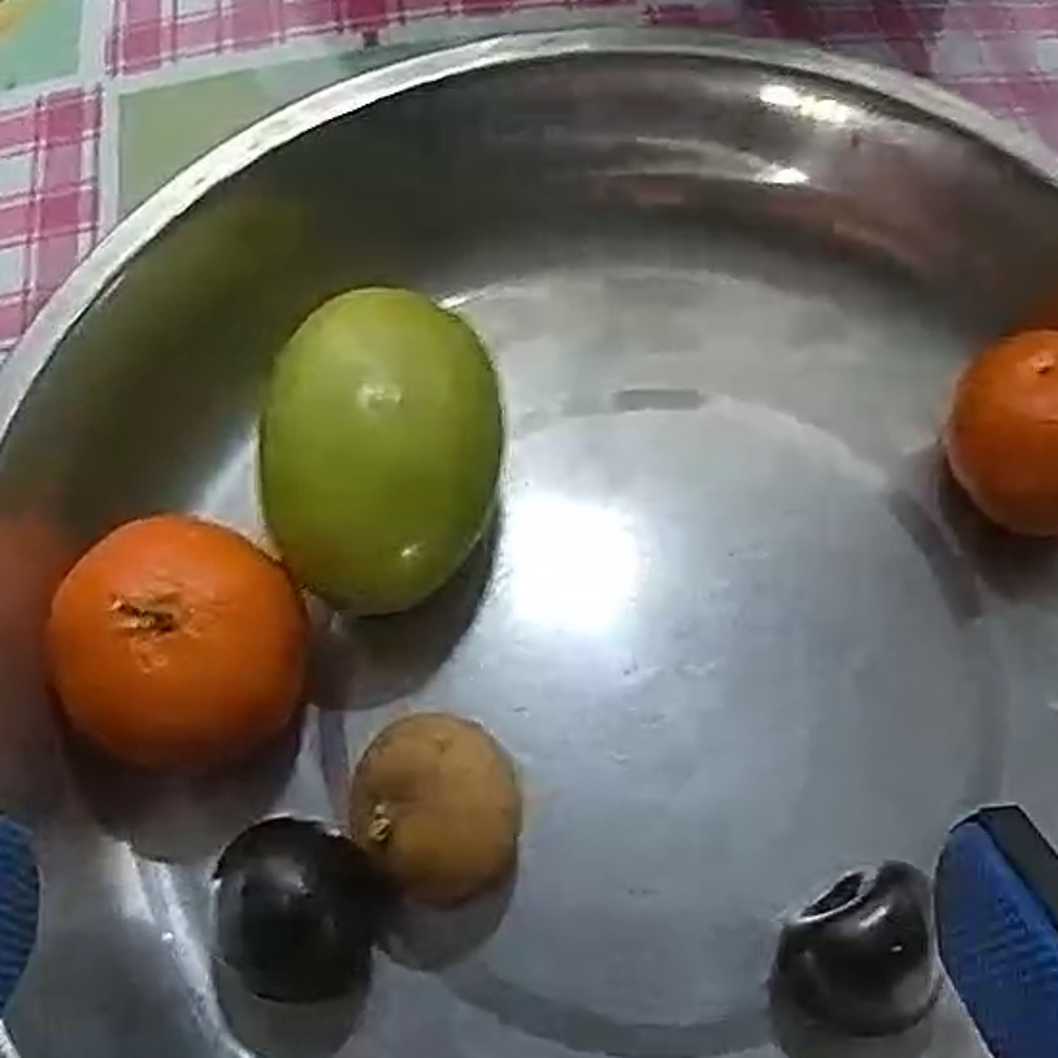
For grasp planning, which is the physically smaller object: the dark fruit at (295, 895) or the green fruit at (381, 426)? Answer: the dark fruit
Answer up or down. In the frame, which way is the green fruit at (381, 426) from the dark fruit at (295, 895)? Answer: up
